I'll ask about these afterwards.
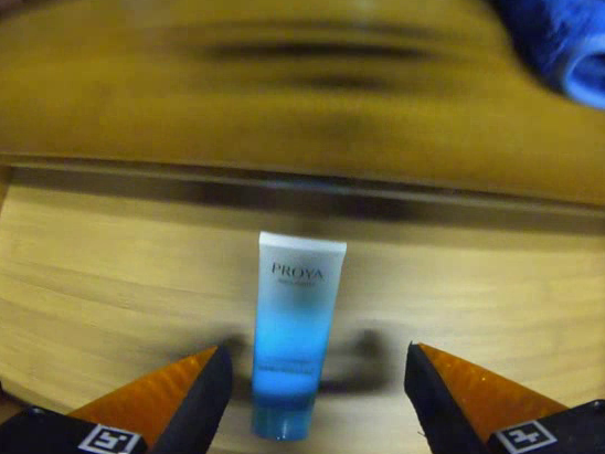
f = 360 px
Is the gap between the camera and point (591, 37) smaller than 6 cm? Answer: no
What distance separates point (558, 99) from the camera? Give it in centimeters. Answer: 11.3 cm
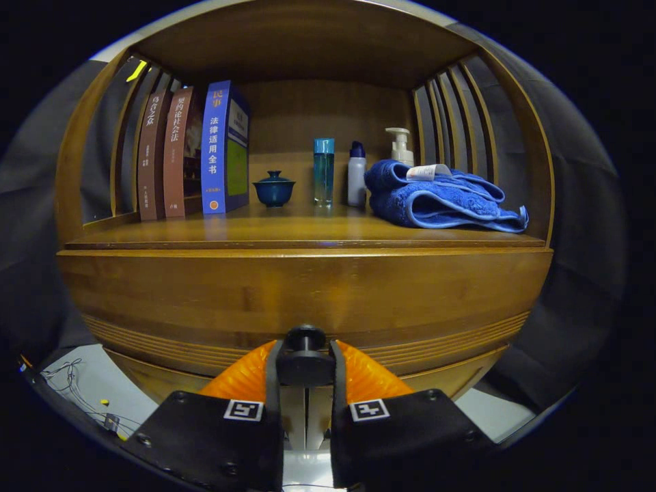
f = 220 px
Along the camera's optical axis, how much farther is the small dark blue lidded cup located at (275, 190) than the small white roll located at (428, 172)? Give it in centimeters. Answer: 16.5 cm
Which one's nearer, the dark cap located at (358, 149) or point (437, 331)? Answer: point (437, 331)
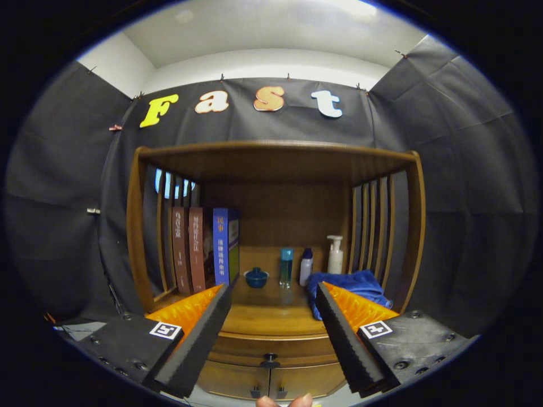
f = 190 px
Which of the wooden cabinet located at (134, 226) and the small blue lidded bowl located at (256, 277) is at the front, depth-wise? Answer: the wooden cabinet
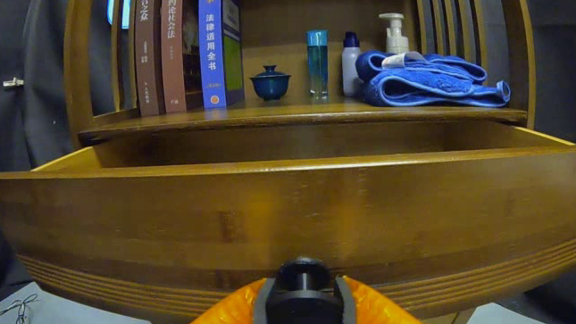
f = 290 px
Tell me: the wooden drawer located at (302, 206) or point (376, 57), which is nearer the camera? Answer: the wooden drawer located at (302, 206)
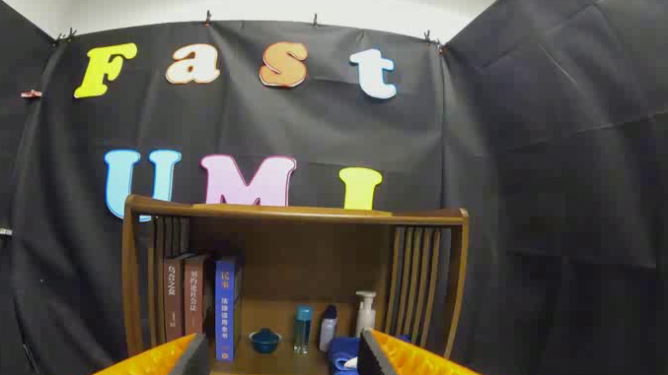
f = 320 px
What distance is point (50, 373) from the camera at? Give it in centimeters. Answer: 74.8 cm
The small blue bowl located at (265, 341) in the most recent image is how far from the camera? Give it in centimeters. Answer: 65.3 cm
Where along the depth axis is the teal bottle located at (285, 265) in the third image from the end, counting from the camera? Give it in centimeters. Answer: 51.7 cm
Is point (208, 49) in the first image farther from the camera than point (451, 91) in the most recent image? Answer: no
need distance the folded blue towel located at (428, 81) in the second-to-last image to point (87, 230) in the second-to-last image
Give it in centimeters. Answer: 36.3 cm
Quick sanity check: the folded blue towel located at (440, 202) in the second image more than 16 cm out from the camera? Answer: yes
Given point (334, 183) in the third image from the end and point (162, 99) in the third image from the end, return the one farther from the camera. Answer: point (162, 99) in the third image from the end
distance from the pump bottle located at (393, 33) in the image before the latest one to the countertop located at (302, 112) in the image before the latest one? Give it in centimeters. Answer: 34.6 cm
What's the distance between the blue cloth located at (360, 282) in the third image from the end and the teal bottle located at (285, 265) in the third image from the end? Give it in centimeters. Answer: 23.2 cm
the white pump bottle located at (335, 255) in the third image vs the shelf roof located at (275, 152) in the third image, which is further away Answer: the white pump bottle
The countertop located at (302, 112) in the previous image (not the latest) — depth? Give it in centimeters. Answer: 29.6 cm
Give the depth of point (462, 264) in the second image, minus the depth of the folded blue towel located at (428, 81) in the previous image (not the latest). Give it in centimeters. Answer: -15.2 cm
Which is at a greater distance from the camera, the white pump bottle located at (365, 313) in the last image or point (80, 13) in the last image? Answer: point (80, 13) in the last image
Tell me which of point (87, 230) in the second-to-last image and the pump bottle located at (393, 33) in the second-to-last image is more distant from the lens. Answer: the pump bottle located at (393, 33) in the second-to-last image
